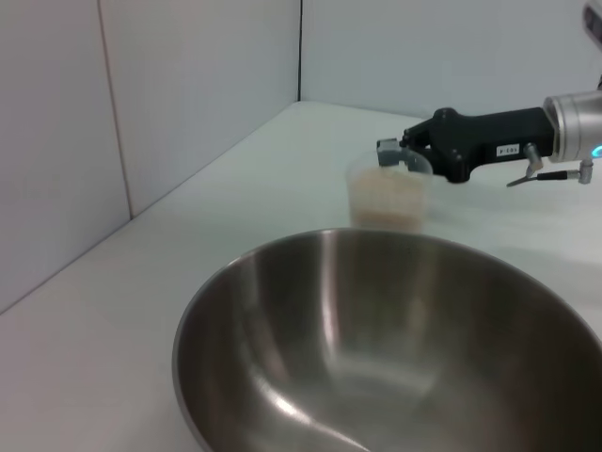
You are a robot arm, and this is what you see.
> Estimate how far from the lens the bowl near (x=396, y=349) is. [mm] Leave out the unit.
397
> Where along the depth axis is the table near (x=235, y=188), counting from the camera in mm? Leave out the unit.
619
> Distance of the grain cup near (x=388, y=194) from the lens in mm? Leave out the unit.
478
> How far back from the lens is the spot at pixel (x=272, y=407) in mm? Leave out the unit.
360
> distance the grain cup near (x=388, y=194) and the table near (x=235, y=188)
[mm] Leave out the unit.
200
